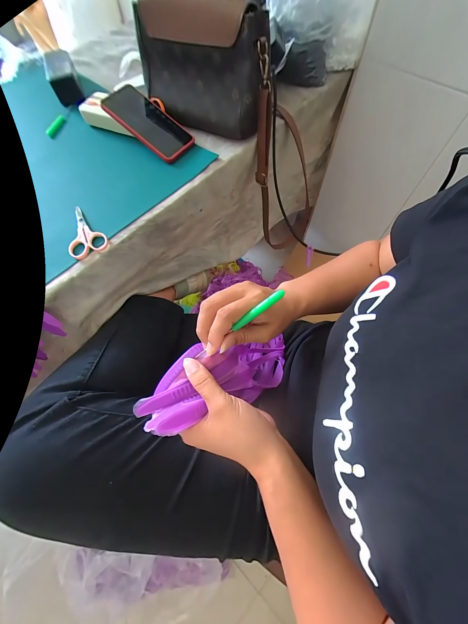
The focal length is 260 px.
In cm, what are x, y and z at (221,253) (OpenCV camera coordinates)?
(-3.0, -14.7, 65.1)

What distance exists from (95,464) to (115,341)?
6.83 inches

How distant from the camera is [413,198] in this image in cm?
71.1

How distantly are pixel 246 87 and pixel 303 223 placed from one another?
2.805ft

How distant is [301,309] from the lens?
1.058 feet

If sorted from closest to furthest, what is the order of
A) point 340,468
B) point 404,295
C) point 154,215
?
point 340,468, point 404,295, point 154,215

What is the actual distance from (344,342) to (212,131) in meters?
0.488

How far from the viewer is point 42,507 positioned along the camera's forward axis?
0.266 metres

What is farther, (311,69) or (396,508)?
(311,69)

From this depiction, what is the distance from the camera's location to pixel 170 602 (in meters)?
0.615

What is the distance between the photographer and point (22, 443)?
0.274 meters

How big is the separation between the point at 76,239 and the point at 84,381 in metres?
0.218

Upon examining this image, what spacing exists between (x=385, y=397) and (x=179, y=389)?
0.183m

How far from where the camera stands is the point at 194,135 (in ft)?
1.655

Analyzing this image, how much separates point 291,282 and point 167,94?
445mm

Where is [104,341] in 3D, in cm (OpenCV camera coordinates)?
(-19.9, 4.5, 39.5)

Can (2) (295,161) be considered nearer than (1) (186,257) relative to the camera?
No

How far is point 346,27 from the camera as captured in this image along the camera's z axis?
0.542m

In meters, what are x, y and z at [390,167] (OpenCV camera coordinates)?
(0.376, -0.346, 0.622)

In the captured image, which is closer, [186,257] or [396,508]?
[396,508]

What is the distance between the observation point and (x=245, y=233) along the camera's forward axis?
28.03 inches

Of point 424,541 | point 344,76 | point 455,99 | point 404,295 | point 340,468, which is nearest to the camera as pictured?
point 424,541

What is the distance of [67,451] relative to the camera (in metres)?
0.279
